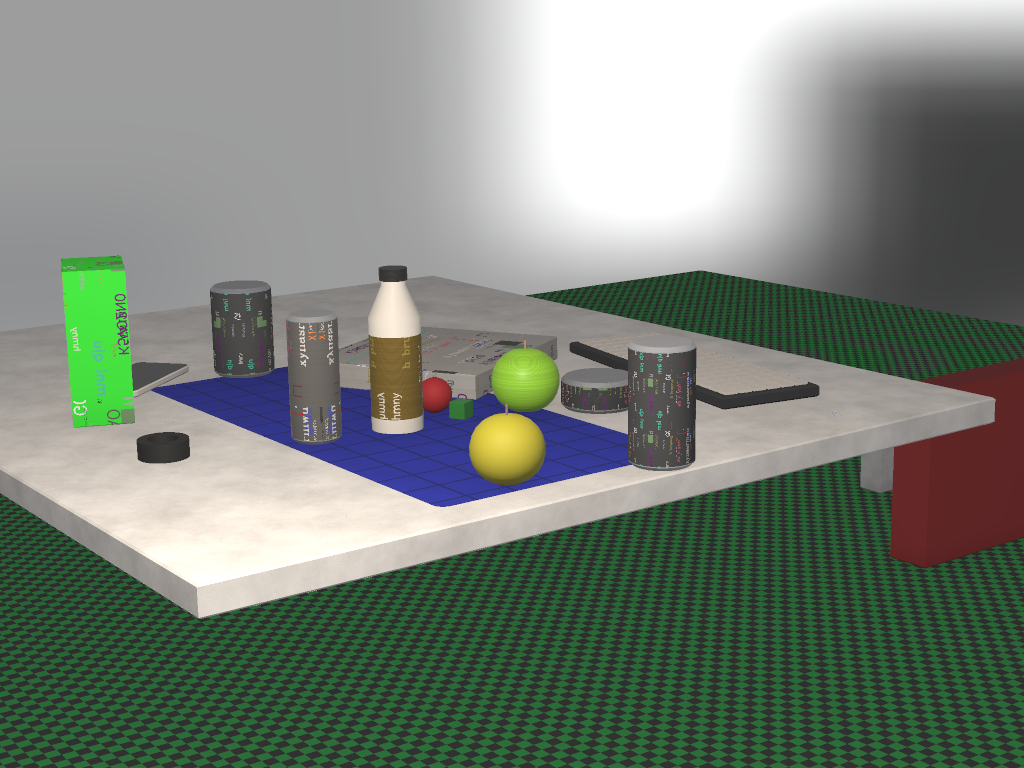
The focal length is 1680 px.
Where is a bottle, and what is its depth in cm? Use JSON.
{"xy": [395, 356], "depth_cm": 175.5}
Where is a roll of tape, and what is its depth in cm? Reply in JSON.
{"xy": [163, 447], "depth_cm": 167.1}
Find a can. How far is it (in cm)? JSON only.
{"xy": [314, 376], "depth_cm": 171.6}
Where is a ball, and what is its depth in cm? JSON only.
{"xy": [436, 395], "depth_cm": 183.9}
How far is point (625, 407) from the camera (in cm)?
185.1
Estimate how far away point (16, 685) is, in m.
3.264
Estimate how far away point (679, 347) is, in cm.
159.5
